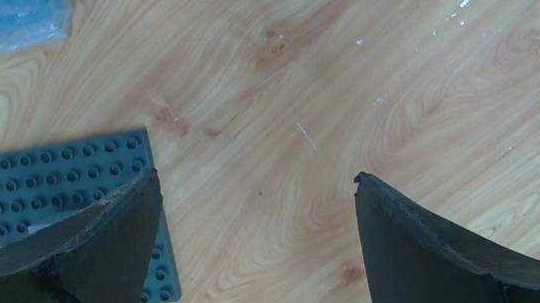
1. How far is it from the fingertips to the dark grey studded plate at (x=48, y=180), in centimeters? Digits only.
22.0
